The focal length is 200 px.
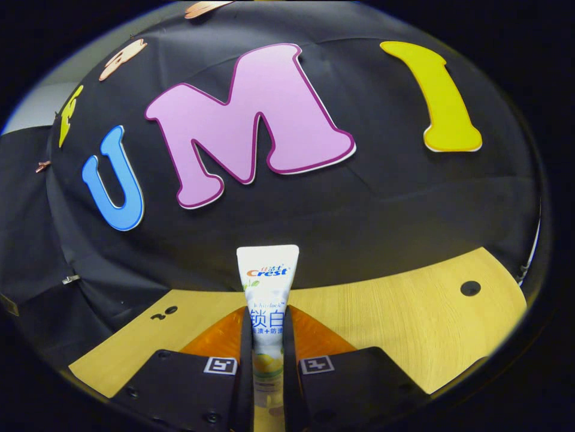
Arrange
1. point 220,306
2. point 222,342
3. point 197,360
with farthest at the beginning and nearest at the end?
point 220,306 > point 222,342 > point 197,360

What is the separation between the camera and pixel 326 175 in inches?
12.69

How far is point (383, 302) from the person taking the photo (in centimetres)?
34.0

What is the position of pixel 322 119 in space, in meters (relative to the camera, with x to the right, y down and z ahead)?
(0.062, -0.180, 0.278)

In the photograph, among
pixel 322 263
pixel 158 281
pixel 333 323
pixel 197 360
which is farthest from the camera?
pixel 158 281

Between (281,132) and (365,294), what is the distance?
417mm

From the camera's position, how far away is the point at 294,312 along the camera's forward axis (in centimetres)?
12.0

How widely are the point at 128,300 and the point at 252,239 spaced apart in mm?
789

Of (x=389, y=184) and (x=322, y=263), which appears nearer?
(x=389, y=184)

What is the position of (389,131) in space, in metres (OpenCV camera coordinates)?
(0.180, -0.164, 0.268)

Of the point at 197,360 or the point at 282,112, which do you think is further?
the point at 282,112

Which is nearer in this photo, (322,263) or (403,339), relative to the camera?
(403,339)

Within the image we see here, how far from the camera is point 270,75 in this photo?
25.0 cm

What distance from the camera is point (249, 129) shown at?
0.973 feet

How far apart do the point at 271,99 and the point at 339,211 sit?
0.841 ft

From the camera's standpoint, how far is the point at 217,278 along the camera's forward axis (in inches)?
20.66

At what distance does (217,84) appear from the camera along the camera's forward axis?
26.1 centimetres

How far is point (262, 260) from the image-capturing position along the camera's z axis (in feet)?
0.45

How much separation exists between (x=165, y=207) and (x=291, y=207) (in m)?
0.30

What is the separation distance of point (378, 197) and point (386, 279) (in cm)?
24.0

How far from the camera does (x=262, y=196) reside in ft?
1.17

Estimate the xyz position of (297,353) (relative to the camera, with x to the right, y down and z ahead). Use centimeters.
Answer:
(0.8, 7.6, 7.2)

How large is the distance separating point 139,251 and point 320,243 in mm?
570
